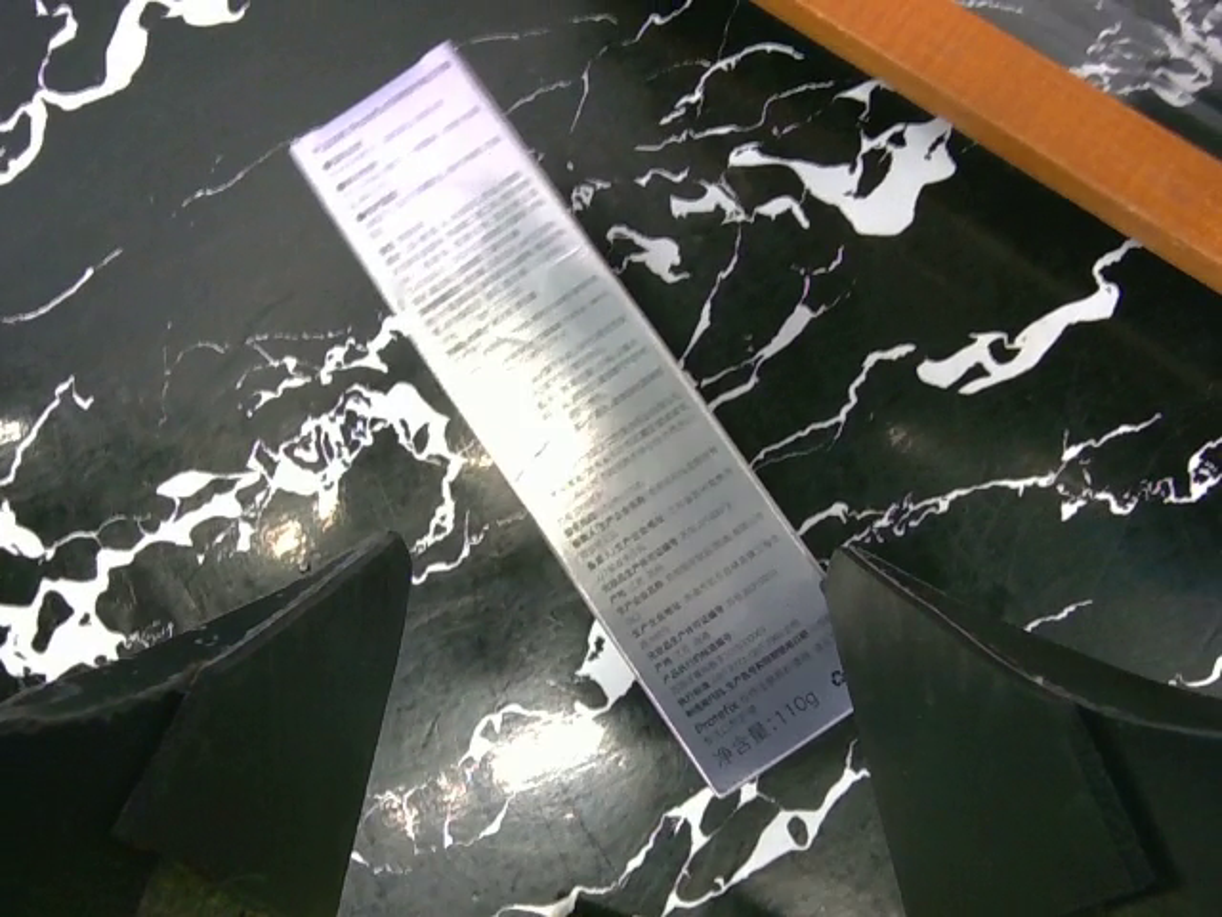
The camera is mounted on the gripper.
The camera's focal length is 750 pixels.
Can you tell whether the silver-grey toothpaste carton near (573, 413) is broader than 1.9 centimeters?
yes
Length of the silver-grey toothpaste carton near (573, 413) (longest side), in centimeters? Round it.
about 17 centimeters
